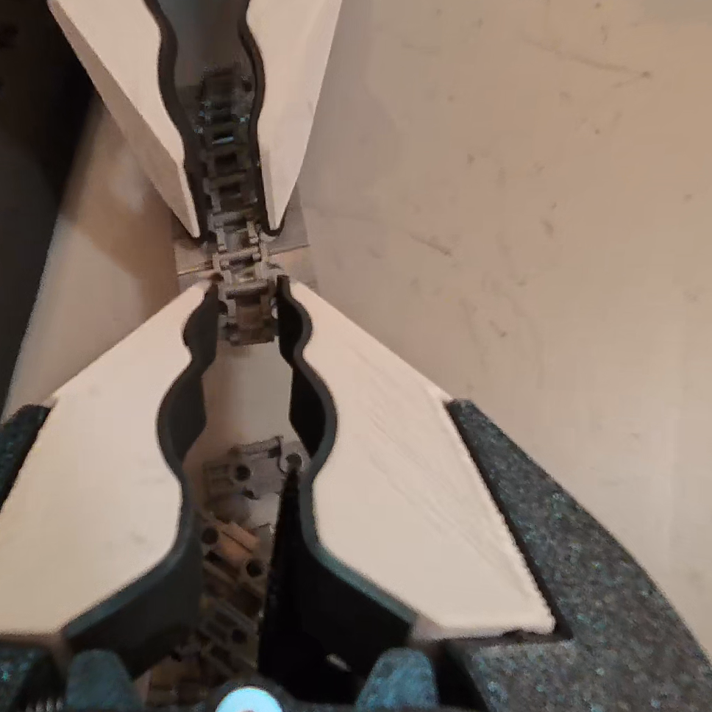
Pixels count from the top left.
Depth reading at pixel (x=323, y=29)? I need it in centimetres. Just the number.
13.5
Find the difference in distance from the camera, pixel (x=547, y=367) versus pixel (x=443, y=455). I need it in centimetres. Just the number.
11.3
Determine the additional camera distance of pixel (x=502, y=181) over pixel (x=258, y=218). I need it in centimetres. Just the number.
5.5
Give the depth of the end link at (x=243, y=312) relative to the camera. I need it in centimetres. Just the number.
15.3
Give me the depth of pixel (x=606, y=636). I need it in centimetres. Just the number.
6.8
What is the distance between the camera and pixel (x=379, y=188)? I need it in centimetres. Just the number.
20.9
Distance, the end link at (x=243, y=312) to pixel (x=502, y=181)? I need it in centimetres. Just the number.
10.9
